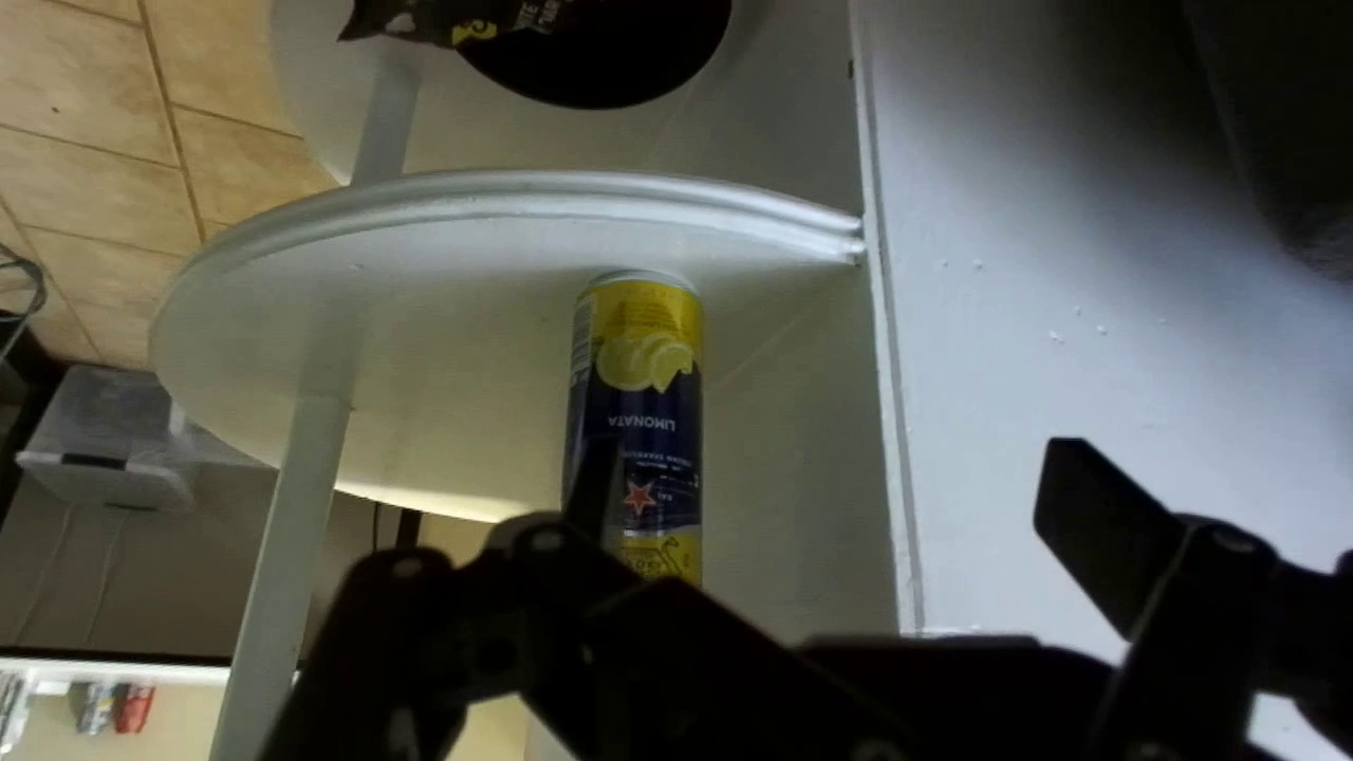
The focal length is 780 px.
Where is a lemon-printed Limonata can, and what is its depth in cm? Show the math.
Pixel: (636, 313)
Endpoints: (568, 427), (701, 427)
Size in pixels = 701 − 568 = 133 px
Real size ≈ 5.4 cm
Distance = focal length × real size ÷ size in pixels = 780 × 5.4 ÷ 133 = 31.7 cm
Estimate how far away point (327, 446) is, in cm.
47.2
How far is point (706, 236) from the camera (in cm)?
30.6
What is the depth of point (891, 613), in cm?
26.9
